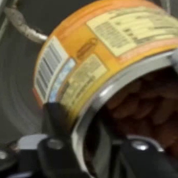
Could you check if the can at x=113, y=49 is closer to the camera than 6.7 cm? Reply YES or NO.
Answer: NO.
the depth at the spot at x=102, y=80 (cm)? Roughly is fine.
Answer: 15 cm.
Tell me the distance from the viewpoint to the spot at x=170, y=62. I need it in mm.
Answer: 155 mm.
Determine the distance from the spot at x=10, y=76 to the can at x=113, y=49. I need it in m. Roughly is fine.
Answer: 0.11 m.
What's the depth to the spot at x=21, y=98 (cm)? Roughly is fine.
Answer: 27 cm.
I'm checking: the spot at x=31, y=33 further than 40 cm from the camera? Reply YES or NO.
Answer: NO.
